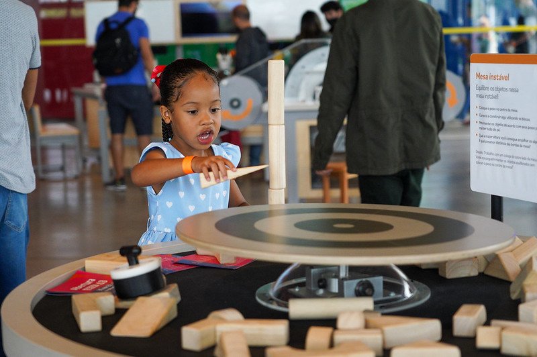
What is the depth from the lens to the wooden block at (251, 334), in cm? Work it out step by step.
Opposite edges: (215, 332), (289, 332)
Real span across the line of sight: about 12.8 cm
Span in pixels = 289 - 215 = 74 px
Focal length: about 1370 px
Distance from the camera = focal length * real span / span in pixels = 1370 * 12.8 / 74 = 237.0 cm
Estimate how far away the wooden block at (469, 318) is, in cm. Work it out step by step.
Opposite edges: (452, 320), (486, 320)
Real span across the line of sight: about 6.0 cm
Span in pixels = 486 - 452 = 34 px
Distance from the camera = focal length * real span / span in pixels = 1370 * 6.0 / 34 = 241.8 cm
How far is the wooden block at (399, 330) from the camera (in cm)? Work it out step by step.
Opposite edges: (366, 325), (441, 325)
Real span across the line of sight: about 13.0 cm
Span in pixels = 441 - 366 = 75 px
Distance from the camera = focal length * real span / span in pixels = 1370 * 13.0 / 75 = 237.5 cm
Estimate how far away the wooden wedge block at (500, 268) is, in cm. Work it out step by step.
Opposite edges: (485, 269), (520, 269)
Real span across the line of sight: about 7.1 cm
Span in pixels = 520 - 485 = 35 px
Distance from the camera = focal length * real span / span in pixels = 1370 * 7.1 / 35 = 277.9 cm
